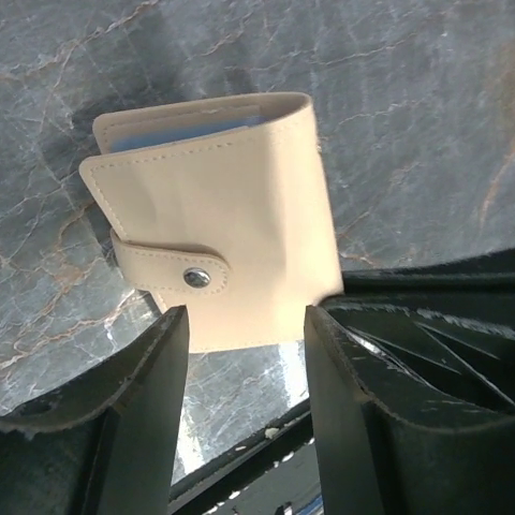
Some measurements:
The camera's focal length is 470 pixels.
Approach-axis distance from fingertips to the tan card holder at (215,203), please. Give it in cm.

3.1

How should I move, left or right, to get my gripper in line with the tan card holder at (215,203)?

left

